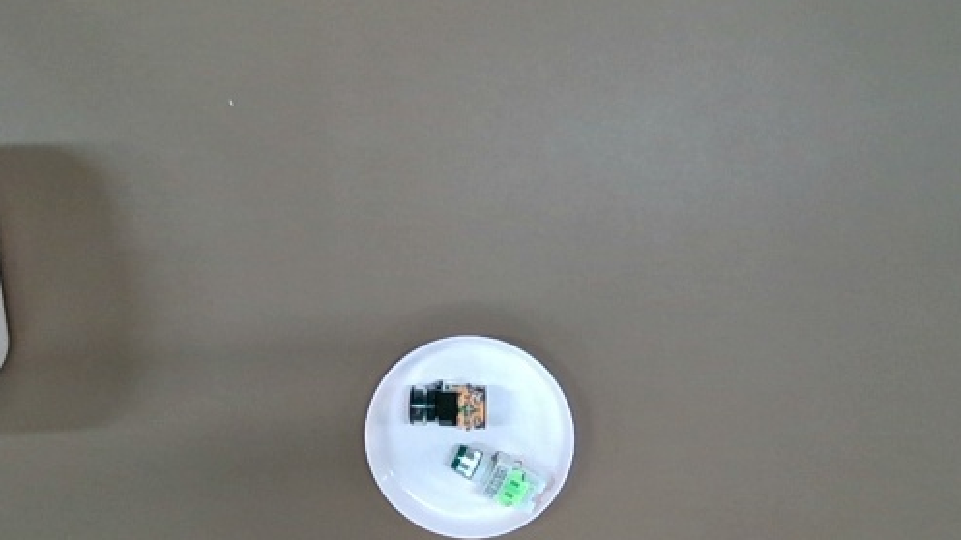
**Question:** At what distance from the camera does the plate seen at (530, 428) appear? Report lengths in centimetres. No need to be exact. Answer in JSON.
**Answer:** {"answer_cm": 66}

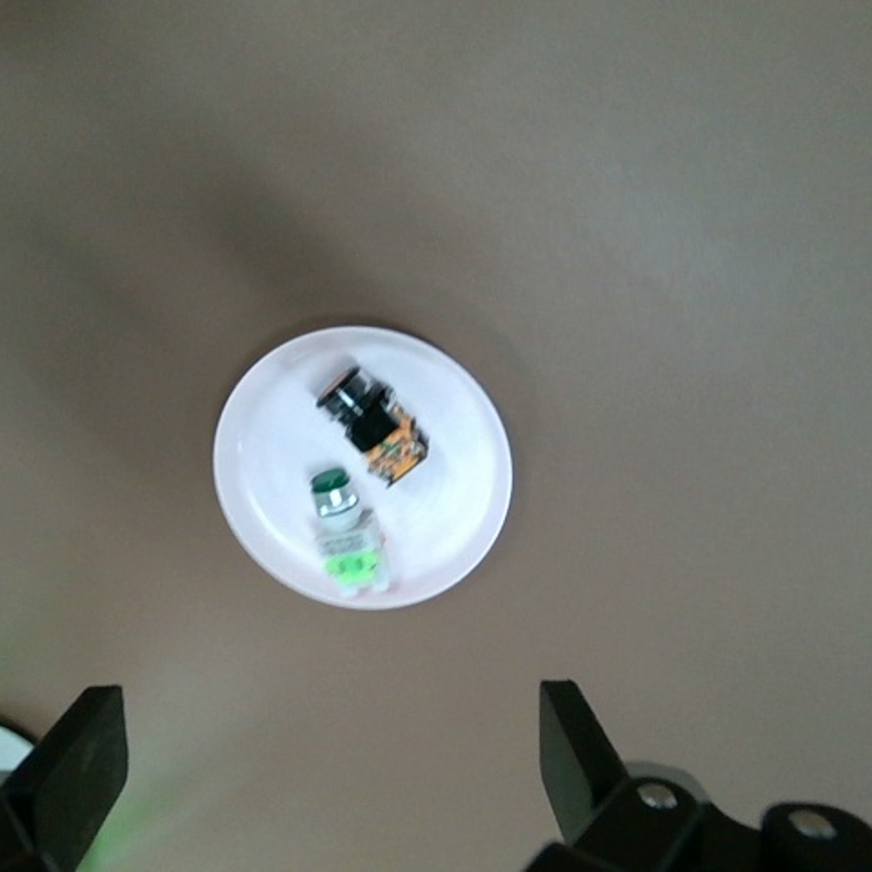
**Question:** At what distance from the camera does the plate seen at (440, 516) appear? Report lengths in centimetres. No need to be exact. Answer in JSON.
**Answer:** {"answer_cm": 44}

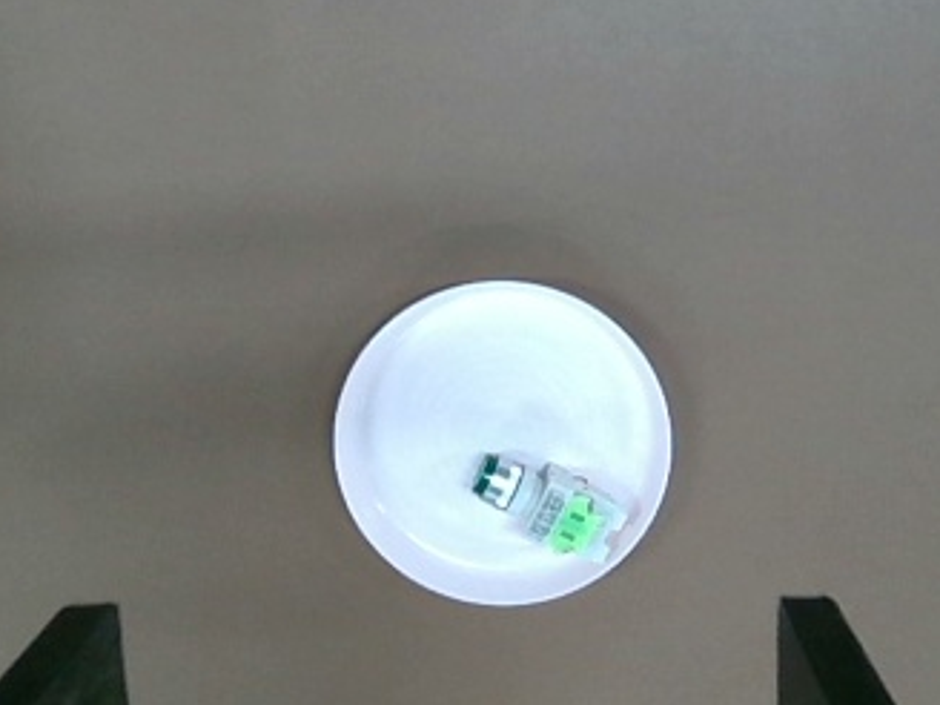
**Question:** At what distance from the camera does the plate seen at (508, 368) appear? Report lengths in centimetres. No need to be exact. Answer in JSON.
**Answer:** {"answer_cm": 60}

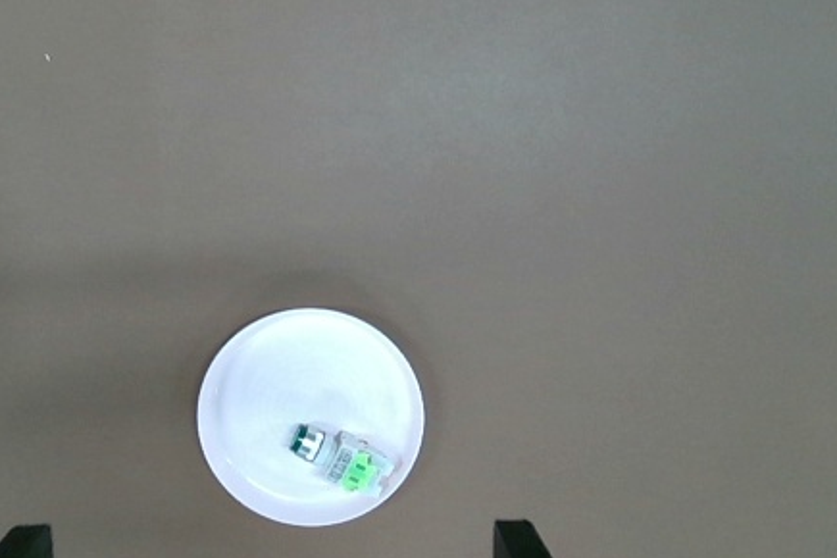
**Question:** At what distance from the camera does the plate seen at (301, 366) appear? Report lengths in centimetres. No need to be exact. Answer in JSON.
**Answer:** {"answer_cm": 60}

